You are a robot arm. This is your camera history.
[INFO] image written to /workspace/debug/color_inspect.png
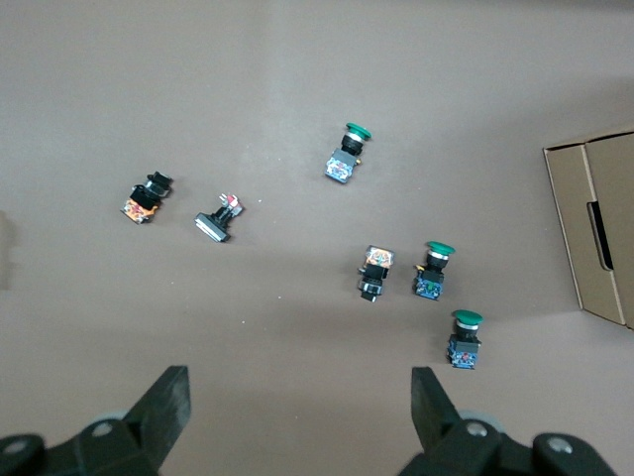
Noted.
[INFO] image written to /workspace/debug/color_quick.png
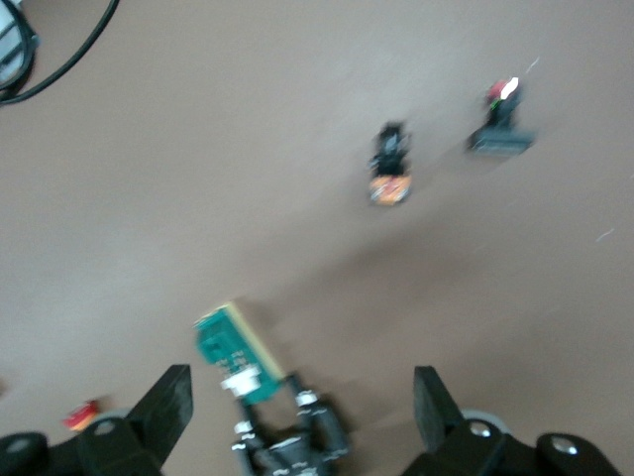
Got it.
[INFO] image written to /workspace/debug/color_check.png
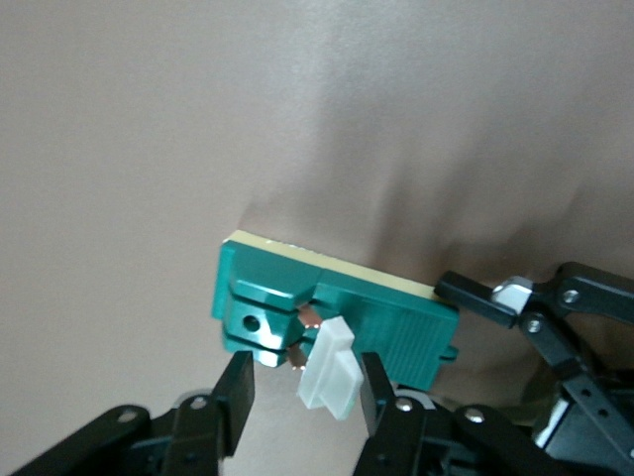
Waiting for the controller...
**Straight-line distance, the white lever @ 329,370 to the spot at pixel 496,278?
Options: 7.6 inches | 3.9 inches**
3.9 inches

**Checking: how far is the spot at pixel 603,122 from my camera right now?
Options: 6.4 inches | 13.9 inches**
6.4 inches

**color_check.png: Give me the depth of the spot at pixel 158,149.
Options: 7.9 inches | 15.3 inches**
7.9 inches

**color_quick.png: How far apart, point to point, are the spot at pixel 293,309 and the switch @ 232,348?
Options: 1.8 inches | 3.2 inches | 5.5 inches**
3.2 inches

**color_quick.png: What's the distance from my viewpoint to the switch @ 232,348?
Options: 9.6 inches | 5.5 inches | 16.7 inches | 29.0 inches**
16.7 inches

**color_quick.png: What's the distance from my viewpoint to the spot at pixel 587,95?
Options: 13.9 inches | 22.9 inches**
13.9 inches

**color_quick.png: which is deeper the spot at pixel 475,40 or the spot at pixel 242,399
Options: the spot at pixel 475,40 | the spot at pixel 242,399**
the spot at pixel 242,399

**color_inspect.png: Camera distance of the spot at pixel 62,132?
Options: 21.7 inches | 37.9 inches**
21.7 inches

